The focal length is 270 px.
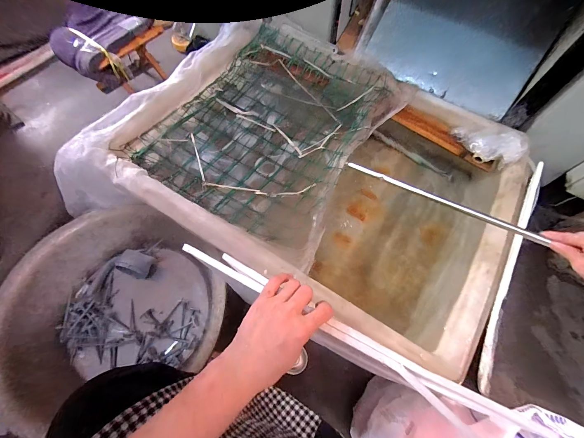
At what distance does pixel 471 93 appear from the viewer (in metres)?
0.859

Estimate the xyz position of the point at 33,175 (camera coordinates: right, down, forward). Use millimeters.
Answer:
(-1177, -200, 1211)

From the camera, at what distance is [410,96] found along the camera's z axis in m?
0.870

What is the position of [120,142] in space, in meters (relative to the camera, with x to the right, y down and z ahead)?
(-0.491, -0.220, 0.761)

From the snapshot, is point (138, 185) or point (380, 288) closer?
point (138, 185)

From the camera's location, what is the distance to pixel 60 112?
4.077 feet

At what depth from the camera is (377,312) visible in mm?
765

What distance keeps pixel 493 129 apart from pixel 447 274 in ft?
1.567

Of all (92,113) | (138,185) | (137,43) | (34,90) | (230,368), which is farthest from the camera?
(92,113)

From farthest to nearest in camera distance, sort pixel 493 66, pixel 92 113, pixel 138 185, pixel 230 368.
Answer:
pixel 92 113 > pixel 493 66 > pixel 138 185 > pixel 230 368

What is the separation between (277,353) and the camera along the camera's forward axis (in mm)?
272

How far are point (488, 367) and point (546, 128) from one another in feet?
2.559

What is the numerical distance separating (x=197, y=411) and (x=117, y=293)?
748 millimetres

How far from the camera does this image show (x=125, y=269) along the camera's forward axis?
0.862 m

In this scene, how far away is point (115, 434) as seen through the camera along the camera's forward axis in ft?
0.967

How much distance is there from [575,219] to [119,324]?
4.816 ft

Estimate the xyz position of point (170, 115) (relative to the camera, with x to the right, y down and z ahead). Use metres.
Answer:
(-0.383, -0.328, 0.841)

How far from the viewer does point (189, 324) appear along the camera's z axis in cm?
80.1

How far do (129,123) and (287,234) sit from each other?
0.574 meters

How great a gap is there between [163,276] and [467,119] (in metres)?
1.104

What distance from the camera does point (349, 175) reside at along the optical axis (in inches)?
34.97

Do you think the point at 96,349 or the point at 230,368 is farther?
the point at 96,349

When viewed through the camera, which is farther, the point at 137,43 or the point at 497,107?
the point at 137,43
